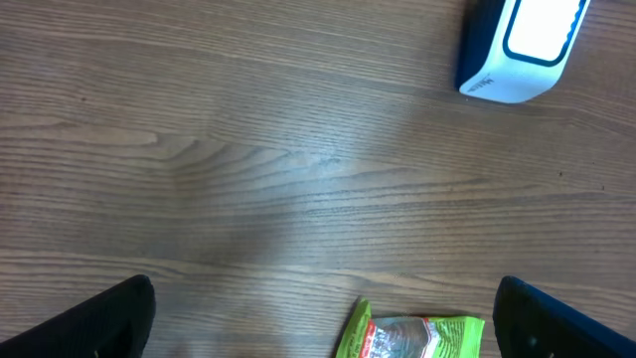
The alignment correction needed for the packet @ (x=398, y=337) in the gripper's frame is 0.090 metres to the right and 0.248 metres down.
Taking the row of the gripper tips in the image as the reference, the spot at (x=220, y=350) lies below it.
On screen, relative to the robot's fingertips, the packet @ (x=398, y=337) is lower.
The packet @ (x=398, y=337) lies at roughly 0.363 metres from the camera.
